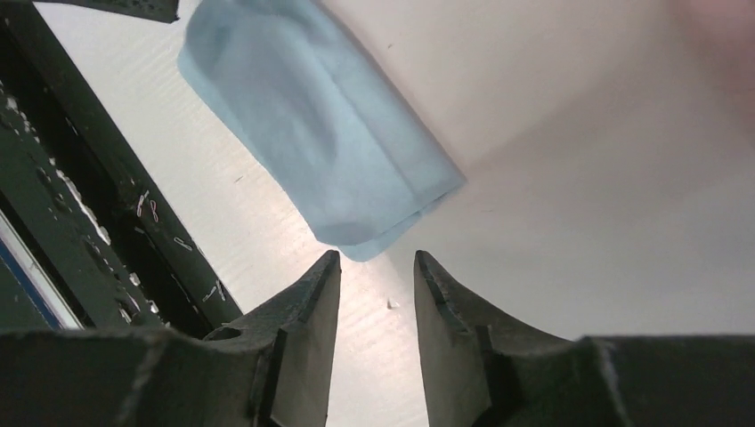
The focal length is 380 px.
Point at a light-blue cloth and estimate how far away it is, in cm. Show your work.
Location: (273, 64)
Edge pixels: (255, 157), (371, 61)
Apparent size = √((371 - 255)² + (157 - 61)²) = 151 px
True size ≈ 7.0 cm
Distance from the camera = focal length · true size / apparent size = 380 · 7.0 / 151 = 17.6 cm
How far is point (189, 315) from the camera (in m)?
0.209
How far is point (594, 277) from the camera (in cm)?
16.6
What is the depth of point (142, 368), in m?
0.032
